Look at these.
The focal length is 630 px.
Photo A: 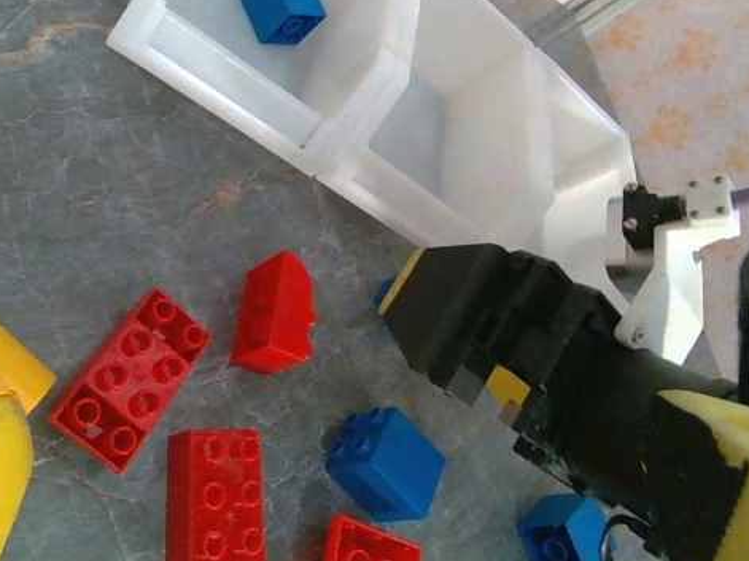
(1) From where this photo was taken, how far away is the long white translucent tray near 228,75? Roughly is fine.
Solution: 297 mm
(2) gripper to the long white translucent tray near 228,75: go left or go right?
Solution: Left
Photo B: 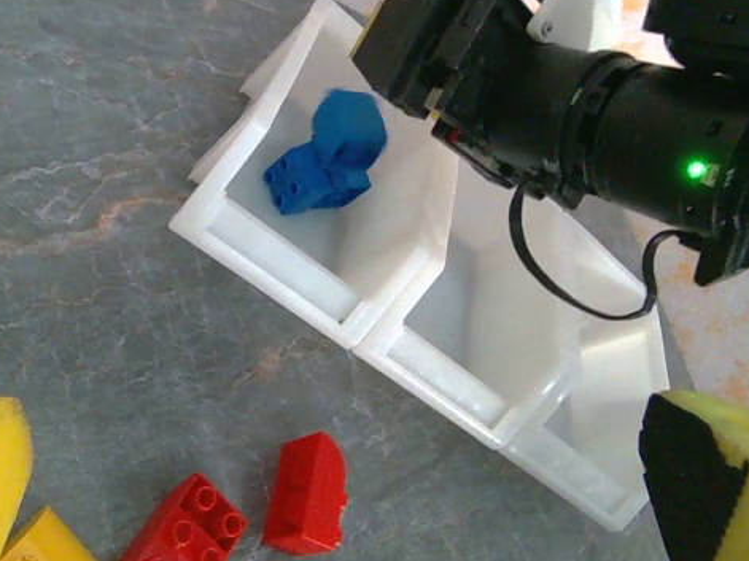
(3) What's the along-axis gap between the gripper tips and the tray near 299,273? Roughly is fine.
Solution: 206 mm
